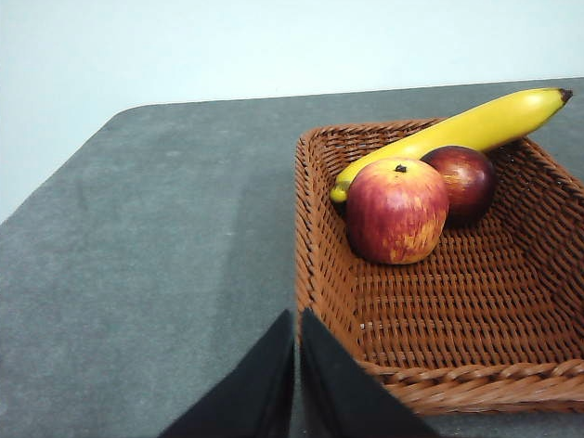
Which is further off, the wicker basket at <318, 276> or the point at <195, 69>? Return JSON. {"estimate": "point at <195, 69>"}
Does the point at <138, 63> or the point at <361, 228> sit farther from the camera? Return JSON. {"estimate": "point at <138, 63>"}
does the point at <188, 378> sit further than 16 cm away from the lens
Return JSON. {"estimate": true}
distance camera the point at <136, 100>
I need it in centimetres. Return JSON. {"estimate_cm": 68.4}
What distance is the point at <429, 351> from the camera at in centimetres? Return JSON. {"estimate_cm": 24.5}
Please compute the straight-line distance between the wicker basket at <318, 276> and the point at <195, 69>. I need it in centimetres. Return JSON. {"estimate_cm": 53.9}
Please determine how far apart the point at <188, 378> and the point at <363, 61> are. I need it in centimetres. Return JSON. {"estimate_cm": 56.3}
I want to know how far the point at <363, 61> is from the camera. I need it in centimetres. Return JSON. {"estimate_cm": 66.2}
